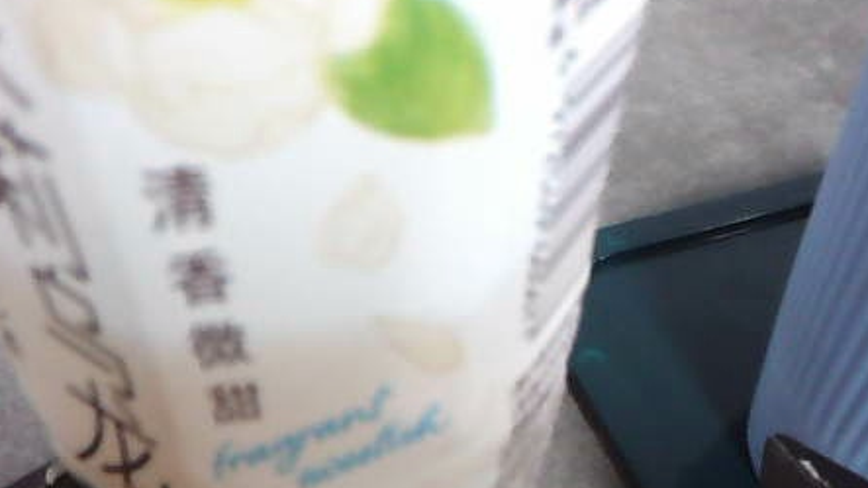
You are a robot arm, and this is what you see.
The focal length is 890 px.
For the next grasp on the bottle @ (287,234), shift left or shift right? left
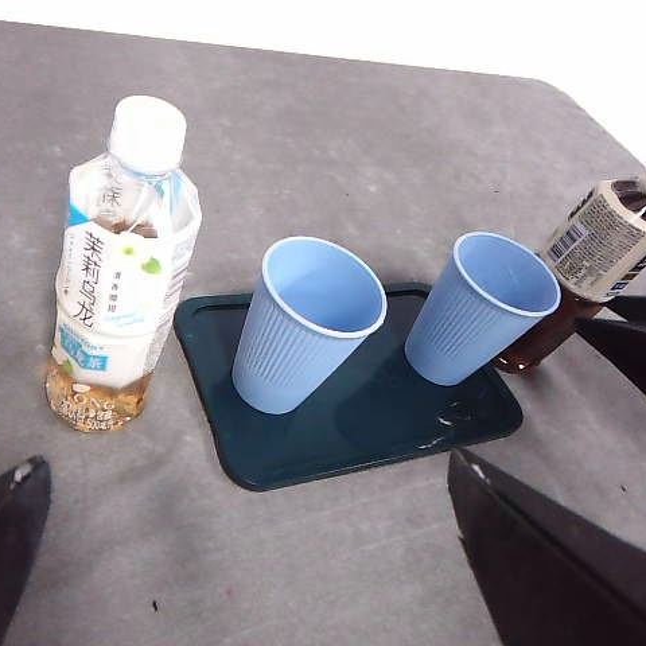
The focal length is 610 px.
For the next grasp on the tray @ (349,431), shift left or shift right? right
